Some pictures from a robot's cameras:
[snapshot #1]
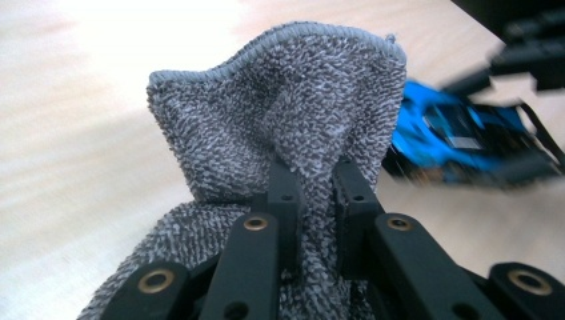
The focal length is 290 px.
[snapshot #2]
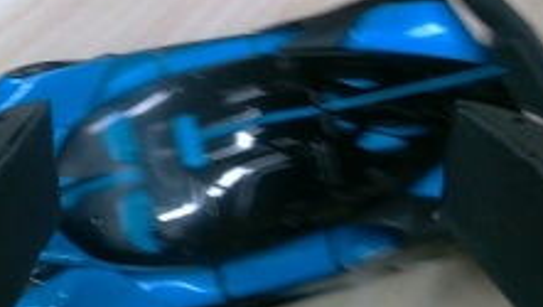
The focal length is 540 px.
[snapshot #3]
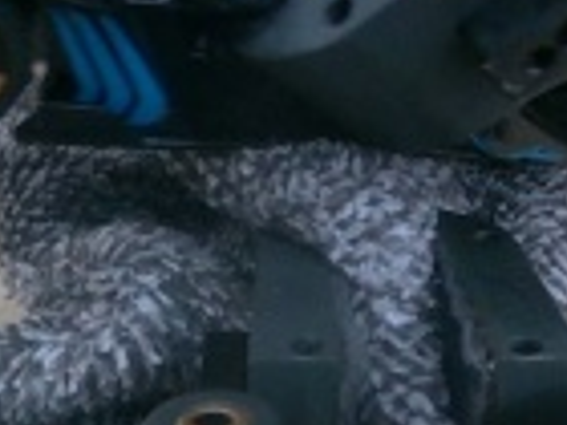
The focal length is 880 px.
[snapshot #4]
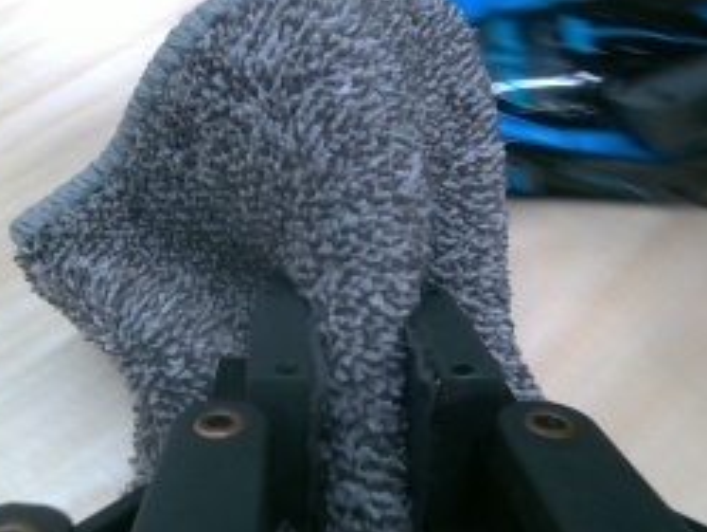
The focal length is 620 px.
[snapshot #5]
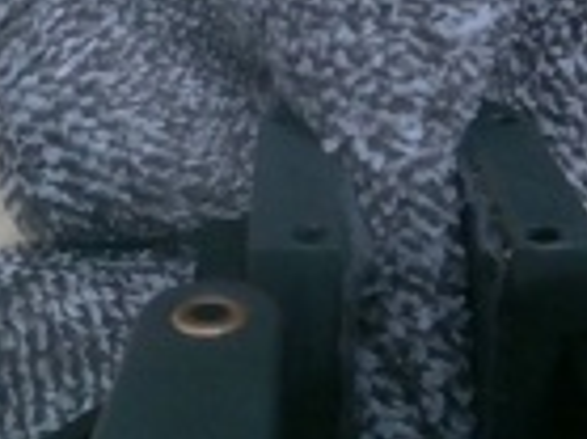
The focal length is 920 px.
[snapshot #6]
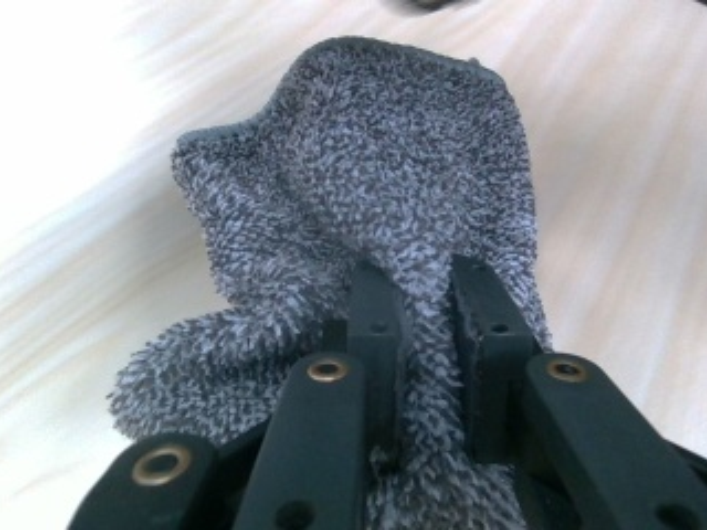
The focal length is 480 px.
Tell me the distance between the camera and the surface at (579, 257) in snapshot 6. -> Around 192 millimeters.
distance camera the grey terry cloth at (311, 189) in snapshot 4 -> Around 84 millimeters.
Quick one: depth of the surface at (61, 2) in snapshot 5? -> Around 102 millimeters.
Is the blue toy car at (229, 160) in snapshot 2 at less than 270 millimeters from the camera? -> Yes.
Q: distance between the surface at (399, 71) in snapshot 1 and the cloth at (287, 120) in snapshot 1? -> Around 42 millimeters.
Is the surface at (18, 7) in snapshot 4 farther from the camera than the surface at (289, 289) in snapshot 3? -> Yes.
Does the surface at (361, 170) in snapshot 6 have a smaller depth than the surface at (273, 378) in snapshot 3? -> No.
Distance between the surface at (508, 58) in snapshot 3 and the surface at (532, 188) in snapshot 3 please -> Around 31 millimeters.
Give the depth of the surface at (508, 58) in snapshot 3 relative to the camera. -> Around 76 millimeters.
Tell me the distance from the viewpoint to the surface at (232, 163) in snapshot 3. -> Around 96 millimeters.
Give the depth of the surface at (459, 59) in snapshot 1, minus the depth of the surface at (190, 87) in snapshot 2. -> 245 millimeters.
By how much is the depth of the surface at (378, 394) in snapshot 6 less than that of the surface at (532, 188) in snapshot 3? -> 28 millimeters.
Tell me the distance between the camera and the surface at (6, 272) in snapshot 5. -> Around 103 millimeters.
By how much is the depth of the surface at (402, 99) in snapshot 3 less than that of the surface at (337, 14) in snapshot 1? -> 259 millimeters.
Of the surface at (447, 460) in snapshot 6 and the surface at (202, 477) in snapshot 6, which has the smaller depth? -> The surface at (202, 477) in snapshot 6.
